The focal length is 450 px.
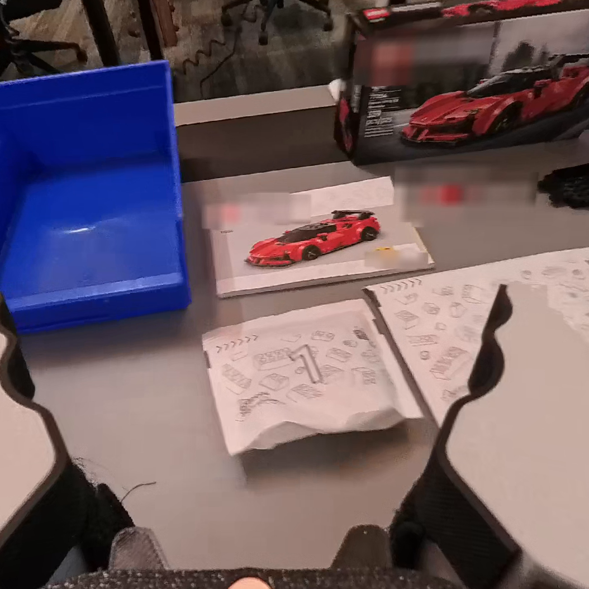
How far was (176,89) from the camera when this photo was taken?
2.16m

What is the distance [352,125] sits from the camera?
49.6cm

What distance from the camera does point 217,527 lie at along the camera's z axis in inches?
10.78

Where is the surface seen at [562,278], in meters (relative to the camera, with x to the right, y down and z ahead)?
(0.210, -0.012, 0.380)

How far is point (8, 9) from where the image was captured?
137.8 centimetres

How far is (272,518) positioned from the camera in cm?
27.8

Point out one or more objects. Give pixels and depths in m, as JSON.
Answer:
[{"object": "white printed paper bag", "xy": [307, 374], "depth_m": 0.316}, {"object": "grey bench", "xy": [120, 409], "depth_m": 0.324}, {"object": "open blue plastic bin", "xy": [62, 200], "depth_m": 0.487}]

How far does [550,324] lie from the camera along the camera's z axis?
105mm

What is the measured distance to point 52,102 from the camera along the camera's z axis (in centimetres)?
48.0

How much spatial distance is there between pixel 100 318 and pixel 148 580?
333 mm

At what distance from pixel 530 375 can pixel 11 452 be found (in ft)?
0.30

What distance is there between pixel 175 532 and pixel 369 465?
5.12 inches

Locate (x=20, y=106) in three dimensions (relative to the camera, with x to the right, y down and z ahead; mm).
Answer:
(-307, -210, 475)

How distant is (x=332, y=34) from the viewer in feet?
8.39

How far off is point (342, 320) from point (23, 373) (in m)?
0.29
